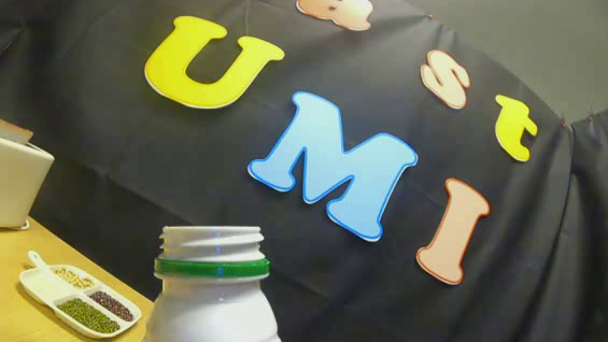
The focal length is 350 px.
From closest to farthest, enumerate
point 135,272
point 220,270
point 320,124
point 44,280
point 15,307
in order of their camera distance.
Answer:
point 220,270 → point 15,307 → point 44,280 → point 135,272 → point 320,124

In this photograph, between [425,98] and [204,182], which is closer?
[204,182]

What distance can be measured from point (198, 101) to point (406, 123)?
1.728ft

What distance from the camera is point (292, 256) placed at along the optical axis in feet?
2.52

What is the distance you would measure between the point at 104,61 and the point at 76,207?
0.48 meters

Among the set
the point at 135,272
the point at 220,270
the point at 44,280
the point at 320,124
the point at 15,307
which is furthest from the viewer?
the point at 320,124

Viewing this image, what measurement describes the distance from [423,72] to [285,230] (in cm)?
67.2

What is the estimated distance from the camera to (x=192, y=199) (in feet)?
2.52

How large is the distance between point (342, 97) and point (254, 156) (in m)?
0.29

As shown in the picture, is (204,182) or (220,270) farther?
(204,182)

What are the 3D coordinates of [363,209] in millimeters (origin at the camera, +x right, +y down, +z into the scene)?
(140, 97, 825)

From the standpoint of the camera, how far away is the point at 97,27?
0.87 metres

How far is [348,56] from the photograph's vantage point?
3.093 ft

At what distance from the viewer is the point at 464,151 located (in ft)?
3.04

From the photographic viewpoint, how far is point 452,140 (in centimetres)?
92.9

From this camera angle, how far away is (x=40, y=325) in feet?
0.93

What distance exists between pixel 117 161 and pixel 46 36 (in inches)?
24.37

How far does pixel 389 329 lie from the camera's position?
2.497ft

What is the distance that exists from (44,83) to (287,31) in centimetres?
70.4

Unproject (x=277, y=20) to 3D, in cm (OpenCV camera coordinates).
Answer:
(-4.4, -50.8, 94.6)

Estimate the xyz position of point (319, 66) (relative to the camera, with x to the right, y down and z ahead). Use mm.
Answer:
(54, -325, 917)

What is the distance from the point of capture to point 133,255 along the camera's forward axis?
713 millimetres

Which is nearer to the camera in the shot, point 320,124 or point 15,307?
point 15,307
